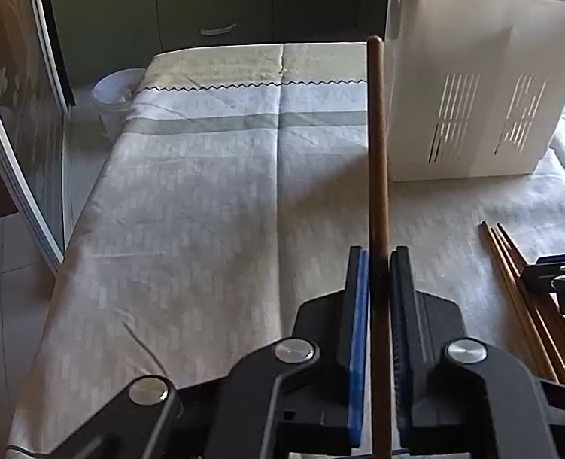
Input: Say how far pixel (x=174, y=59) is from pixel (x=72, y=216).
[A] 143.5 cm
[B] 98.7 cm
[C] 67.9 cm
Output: B
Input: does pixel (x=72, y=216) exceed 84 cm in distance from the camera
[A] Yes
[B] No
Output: A
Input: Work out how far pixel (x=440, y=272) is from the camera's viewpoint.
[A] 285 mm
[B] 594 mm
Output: A
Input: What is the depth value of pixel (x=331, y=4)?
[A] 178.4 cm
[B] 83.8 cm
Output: A
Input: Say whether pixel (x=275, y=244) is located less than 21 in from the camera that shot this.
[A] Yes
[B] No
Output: A
